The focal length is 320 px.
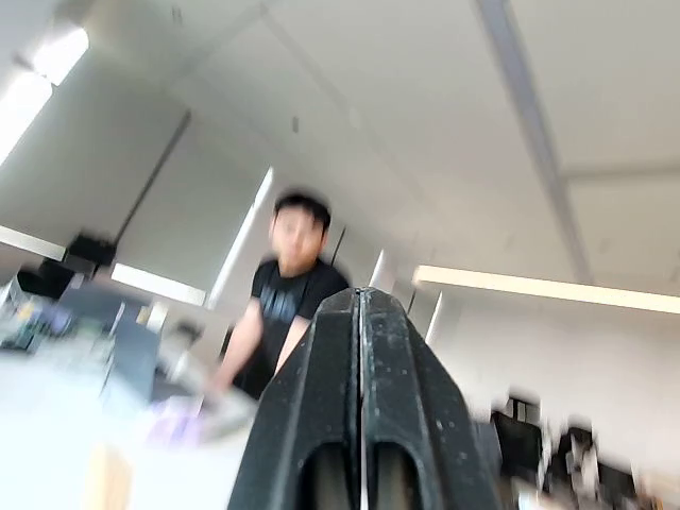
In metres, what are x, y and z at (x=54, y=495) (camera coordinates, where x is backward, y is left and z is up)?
(-0.468, 0.441, -0.325)

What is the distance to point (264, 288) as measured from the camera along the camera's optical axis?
1255 millimetres

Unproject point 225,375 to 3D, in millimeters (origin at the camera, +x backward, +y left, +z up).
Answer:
(-1280, 500, -394)

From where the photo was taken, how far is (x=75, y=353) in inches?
43.34

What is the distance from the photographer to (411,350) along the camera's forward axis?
65mm

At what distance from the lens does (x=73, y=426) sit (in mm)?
674

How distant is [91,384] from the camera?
913mm

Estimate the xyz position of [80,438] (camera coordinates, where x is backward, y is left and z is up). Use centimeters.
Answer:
(-64.5, 54.6, -32.5)

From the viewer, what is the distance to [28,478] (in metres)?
0.479

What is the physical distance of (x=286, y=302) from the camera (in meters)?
1.172

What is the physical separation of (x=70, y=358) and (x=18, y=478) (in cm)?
70.3

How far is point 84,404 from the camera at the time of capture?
784 mm

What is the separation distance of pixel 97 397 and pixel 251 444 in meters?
1.056

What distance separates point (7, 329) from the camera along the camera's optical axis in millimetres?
1027
